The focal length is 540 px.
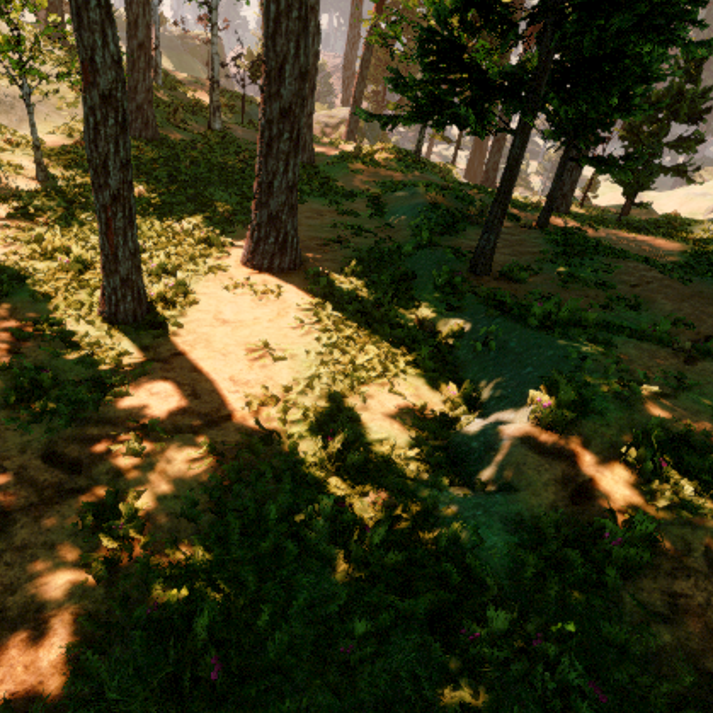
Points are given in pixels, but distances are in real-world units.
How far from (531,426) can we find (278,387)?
3752mm

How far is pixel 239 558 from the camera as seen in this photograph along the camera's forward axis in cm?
548

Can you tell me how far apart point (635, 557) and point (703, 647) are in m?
0.90

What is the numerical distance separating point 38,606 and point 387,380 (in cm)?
566

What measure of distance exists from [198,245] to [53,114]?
540 inches

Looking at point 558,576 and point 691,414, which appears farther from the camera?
point 691,414

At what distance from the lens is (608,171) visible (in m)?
18.1

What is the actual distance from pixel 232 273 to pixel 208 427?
19.3 ft

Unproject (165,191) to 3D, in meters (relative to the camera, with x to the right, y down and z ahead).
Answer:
(-5.87, -5.05, 17.01)

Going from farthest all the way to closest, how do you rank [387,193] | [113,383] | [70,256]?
[387,193]
[70,256]
[113,383]

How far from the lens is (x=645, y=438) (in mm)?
6944

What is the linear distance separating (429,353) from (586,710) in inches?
243

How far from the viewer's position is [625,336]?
9.90 meters

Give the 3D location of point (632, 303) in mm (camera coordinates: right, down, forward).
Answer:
(6127, -1150, 12164)

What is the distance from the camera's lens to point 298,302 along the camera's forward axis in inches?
440

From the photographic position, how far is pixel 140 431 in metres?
7.03

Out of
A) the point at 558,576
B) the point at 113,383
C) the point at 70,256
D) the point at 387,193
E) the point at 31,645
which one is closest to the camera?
the point at 31,645

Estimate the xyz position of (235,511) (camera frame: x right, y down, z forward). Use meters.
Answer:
(-1.36, 1.75, 6.06)

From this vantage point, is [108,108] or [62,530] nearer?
[62,530]

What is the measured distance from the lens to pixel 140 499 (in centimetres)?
609

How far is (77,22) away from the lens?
7453 millimetres

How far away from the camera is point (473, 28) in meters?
10.4

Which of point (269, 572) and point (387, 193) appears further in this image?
point (387, 193)
